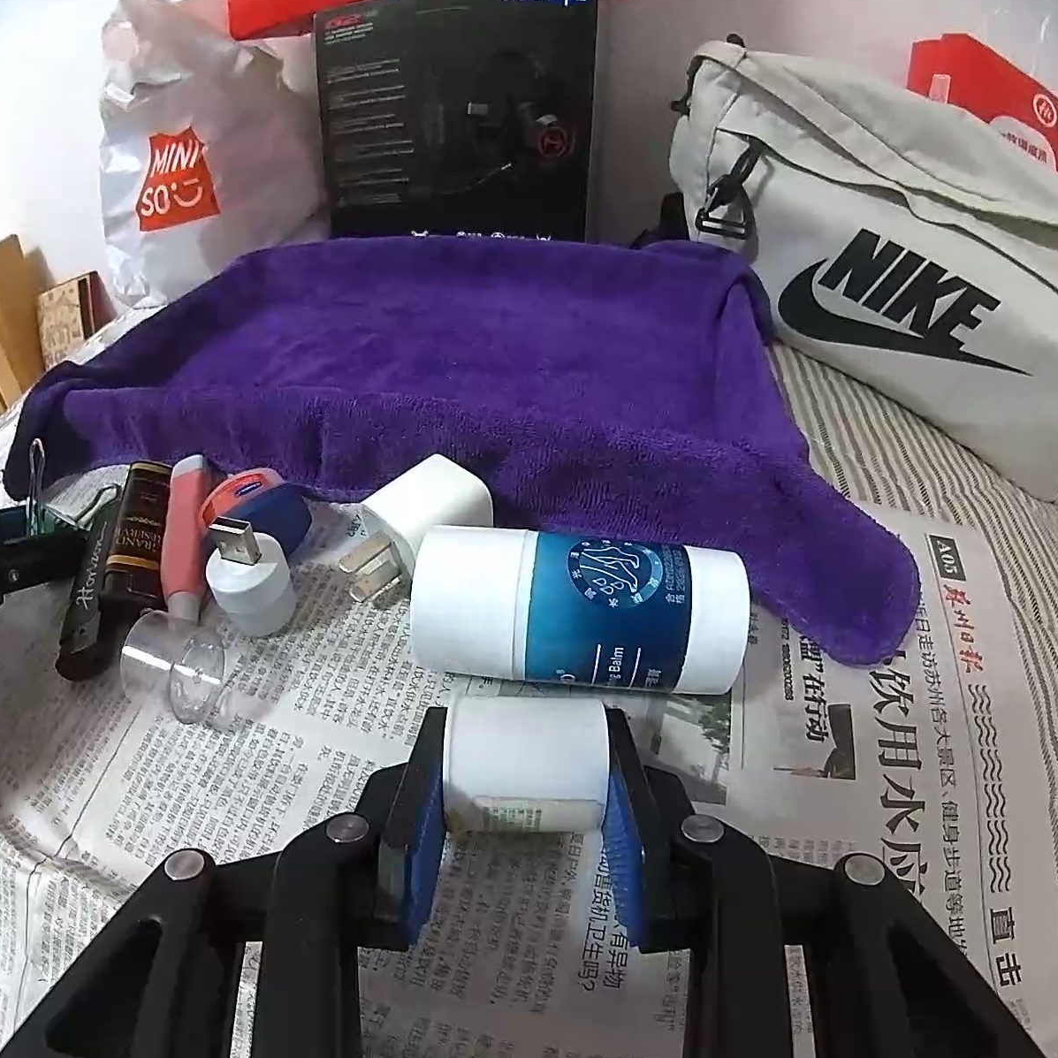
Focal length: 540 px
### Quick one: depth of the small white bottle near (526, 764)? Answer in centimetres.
9.7 cm.

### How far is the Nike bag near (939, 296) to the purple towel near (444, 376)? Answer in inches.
9.8 in.

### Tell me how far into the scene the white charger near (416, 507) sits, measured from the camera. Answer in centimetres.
14.2 cm.

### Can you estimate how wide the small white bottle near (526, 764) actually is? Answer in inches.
1.2 in.

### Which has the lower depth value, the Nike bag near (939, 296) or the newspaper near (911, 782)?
The newspaper.

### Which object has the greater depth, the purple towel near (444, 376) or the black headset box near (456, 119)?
The black headset box.

